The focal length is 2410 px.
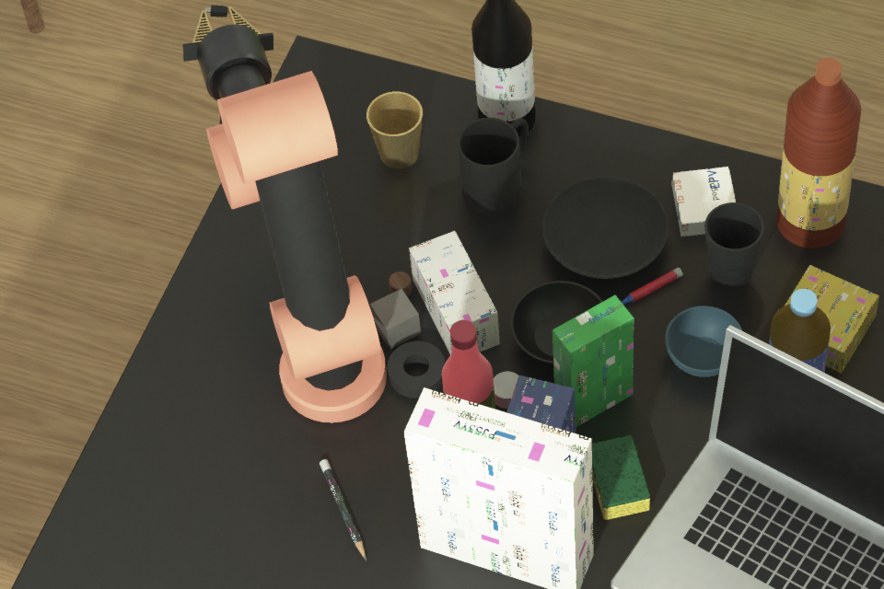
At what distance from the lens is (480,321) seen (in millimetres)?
2947

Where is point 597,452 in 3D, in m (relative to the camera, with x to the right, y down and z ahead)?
(0.185, 0.188, 2.873)

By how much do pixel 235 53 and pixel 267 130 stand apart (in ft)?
0.89

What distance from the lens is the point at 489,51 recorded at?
3.03 m

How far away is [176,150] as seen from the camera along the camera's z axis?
159.49 inches

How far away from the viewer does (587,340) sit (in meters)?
2.79

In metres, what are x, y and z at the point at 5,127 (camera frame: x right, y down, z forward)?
(-0.743, -0.285, 4.100)

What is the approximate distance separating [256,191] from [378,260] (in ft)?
1.14

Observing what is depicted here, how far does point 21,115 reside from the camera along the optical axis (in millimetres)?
4112

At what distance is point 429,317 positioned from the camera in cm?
303.6

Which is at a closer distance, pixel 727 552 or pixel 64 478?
pixel 727 552

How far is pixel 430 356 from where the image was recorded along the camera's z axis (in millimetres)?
2981

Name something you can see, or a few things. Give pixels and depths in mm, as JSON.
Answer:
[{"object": "cylinder", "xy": [400, 282], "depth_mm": 3038}, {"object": "marker", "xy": [653, 285], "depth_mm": 3028}]

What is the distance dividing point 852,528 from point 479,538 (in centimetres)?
44.1

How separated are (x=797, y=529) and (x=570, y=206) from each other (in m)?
0.54

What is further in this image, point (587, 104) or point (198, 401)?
point (587, 104)

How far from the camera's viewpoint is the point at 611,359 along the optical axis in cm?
285.6

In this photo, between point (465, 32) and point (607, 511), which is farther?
point (465, 32)
